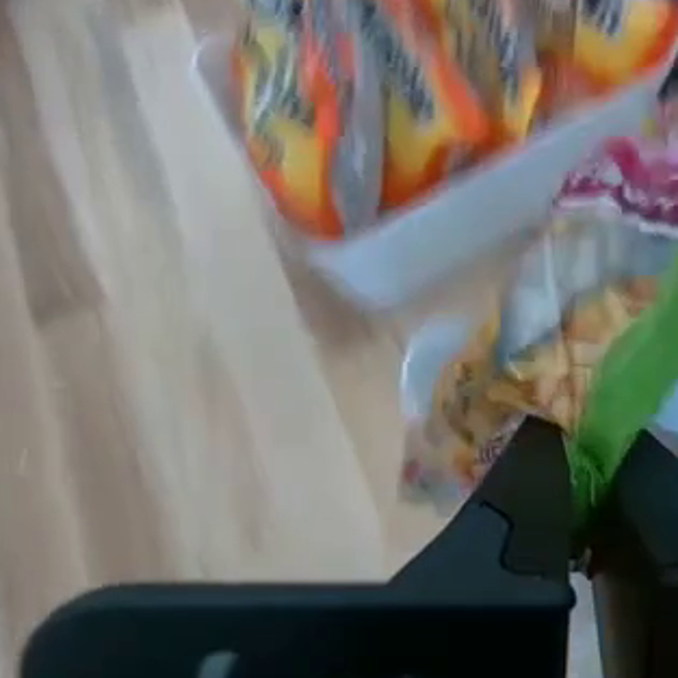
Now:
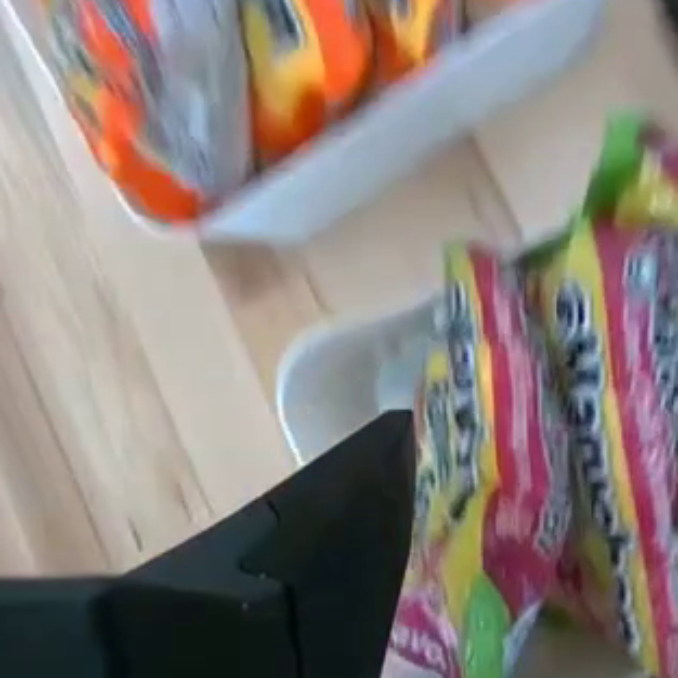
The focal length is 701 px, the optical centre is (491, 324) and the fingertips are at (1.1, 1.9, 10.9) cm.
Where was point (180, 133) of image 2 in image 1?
[348, 163]
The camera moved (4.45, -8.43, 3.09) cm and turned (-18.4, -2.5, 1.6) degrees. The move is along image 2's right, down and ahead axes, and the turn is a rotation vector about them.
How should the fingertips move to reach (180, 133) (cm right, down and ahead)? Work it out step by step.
Same point in image 1: (348, 163)
Lens distortion: small
With the camera's turn undone = (348, 163) rotated by (18.4, 2.5, -1.6) degrees = (354, -96)
Parallax in y = -96 - 133 = -229 px
Pixels from centre = -96 - 324 = -420 px
Depth = (focal length · move down - pixels from centre · move ahead) / parallax = (701 · (-8.43) - (-420) · 3.09) / (-229) = (-5909.43 - (-1297.8)) / (-229) = -4611.63 / (-229) = 20.1 cm
Right of the camera = (x - centre x) · depth / focal length = (180 - 491) · 20.1 / 701 = -8.9 cm
Down from the camera = (y - centre y) · depth / focal length = (133 - 324) · 20.1 / 701 = -5.5 cm
From the fingertips = (right, down, depth) - fingertips = (-8.9, -5.5, 20.1) - (1.1, 1.9, 10.9) = (-10.0, -7.4, 9.2) cm
Would closing now pinch that exact spot? no
